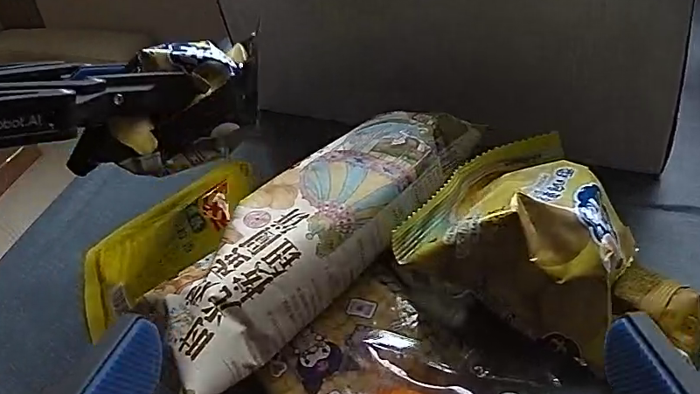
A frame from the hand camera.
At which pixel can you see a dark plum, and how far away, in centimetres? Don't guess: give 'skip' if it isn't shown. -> skip
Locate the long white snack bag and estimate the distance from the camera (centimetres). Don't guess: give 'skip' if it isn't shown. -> (x=292, y=252), 20.4 cm
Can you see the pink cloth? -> no
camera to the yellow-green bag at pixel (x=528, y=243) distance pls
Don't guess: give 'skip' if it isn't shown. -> Maybe 19.0 cm.
